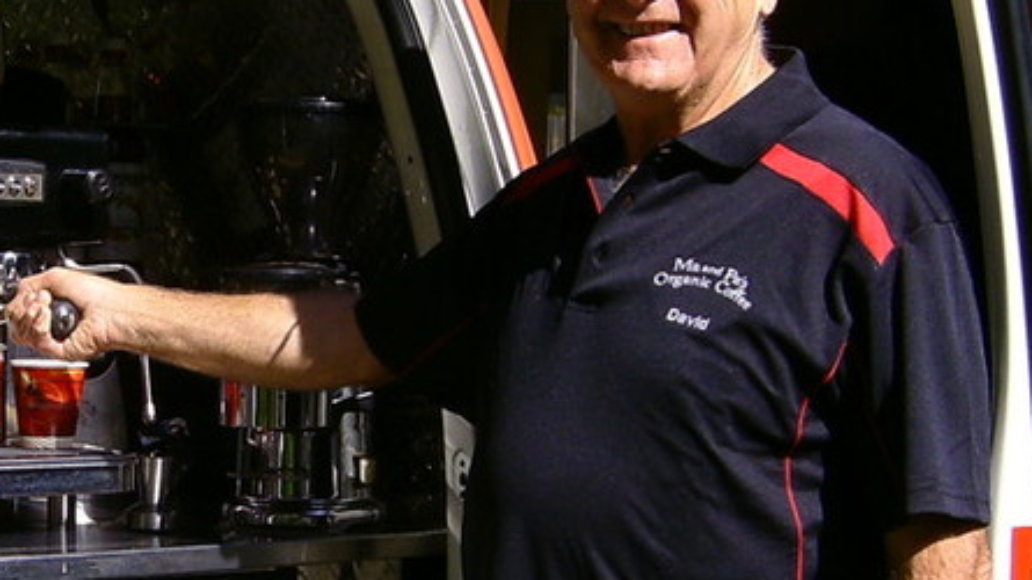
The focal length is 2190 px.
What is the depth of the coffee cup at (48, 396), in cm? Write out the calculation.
Opposite edges: (48, 358), (48, 447)
Actual span ≈ 14.6 cm
Span in the image = 447 − 358 = 89 px
Distance from the camera = focal length × actual span / span in the image = 2190 × 14.6 / 89 = 359.3 cm
